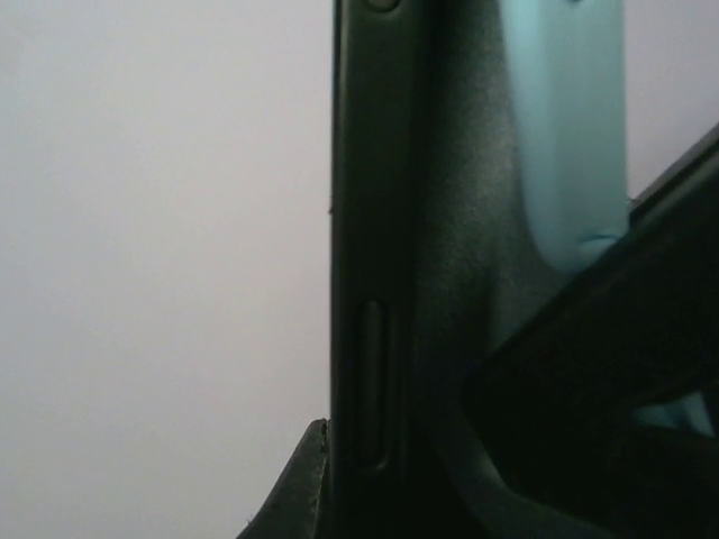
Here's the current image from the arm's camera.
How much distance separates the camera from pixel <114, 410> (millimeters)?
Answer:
approximately 347mm
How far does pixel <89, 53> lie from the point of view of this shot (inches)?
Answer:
approximately 12.1in
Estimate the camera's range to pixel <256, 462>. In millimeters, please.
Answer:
approximately 358mm
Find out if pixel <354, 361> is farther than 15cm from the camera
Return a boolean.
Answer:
false
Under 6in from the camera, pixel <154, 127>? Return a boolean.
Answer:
false
